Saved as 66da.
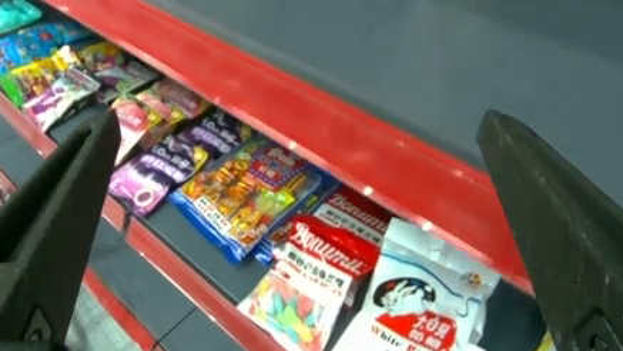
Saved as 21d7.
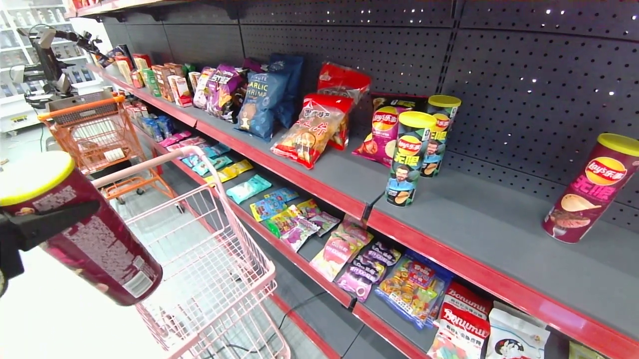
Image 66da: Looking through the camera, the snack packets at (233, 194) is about 0.705 m away.
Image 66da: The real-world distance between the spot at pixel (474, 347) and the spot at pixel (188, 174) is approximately 0.467 m.
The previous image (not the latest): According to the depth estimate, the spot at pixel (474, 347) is 0.587 m from the camera.
